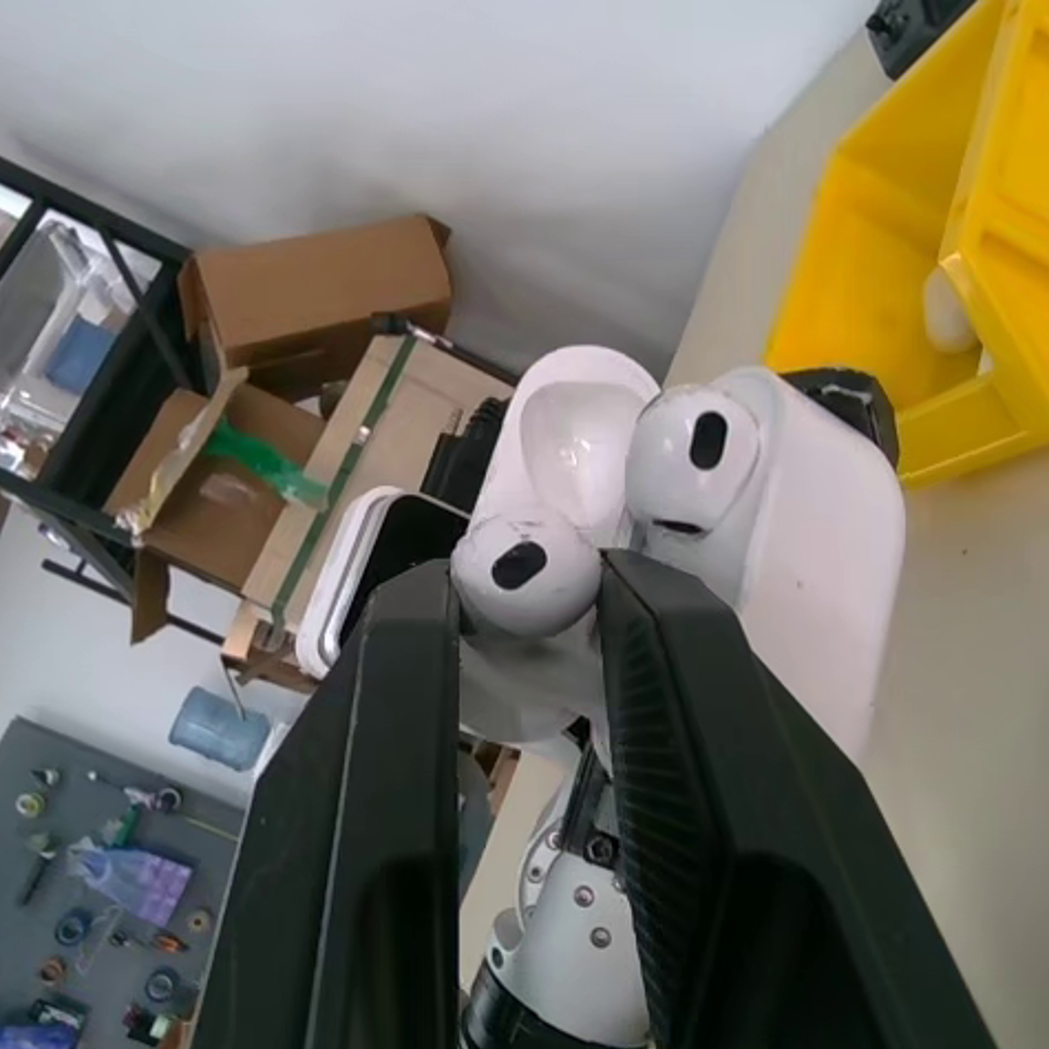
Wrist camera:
Question: Tell me how far into the scene the earbud sits, measured from the camera. Use m. Roughly is fine. Answer in JSON.
Answer: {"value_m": 0.09}

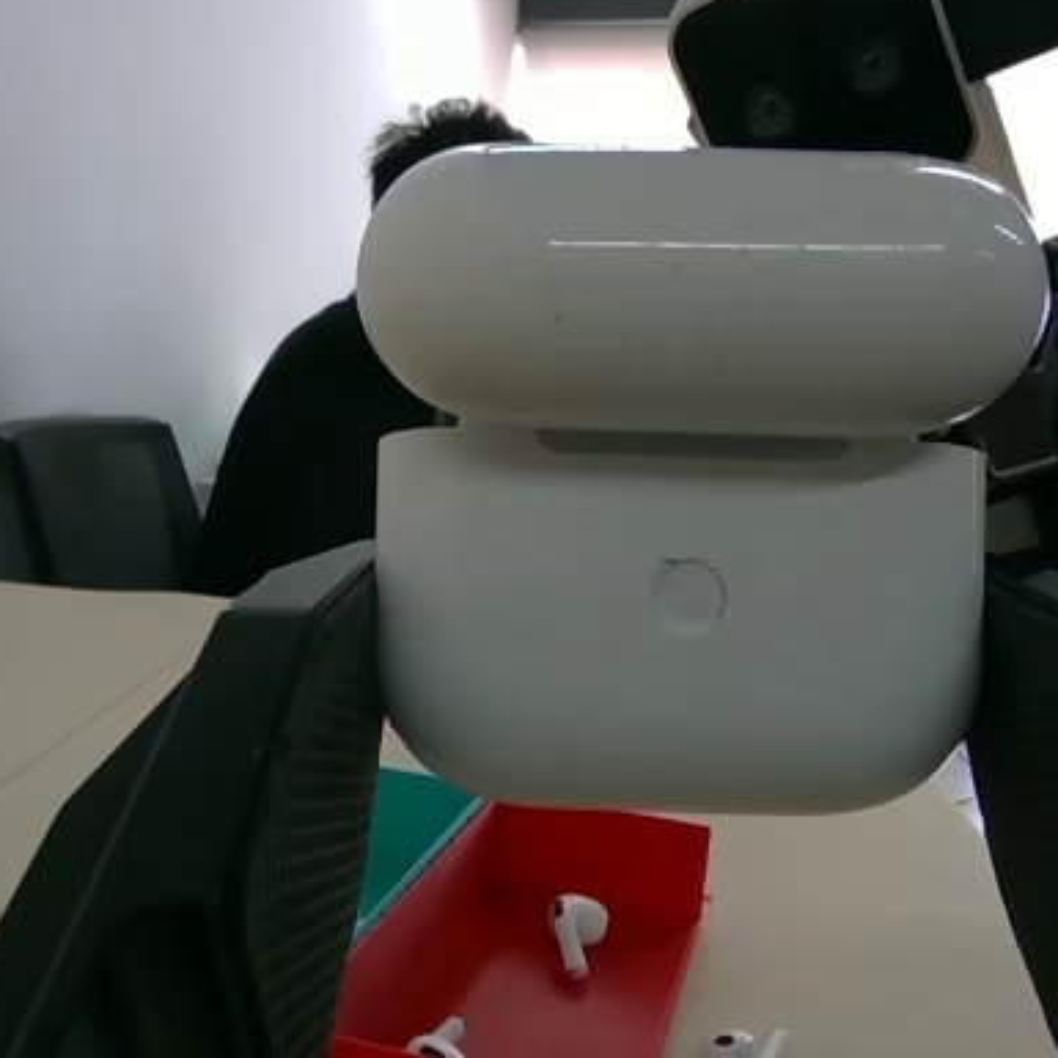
Question: Tell me how far into the scene the red open tray sits, measured from the camera. Use m. Roughly is fine. Answer in JSON.
Answer: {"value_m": 0.34}

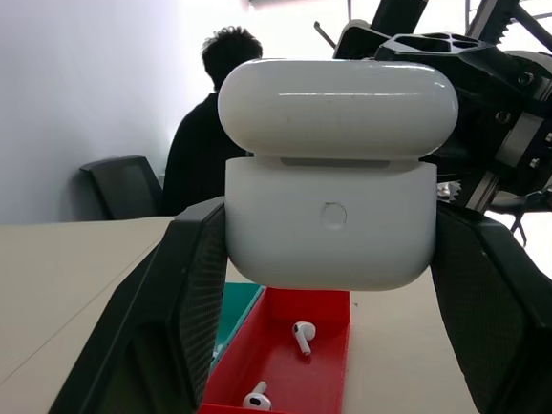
Question: Tell me how far into the scene the open white case sits, measured from the camera. Use m. Roughly is fine. Answer in JSON.
Answer: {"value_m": 0.08}

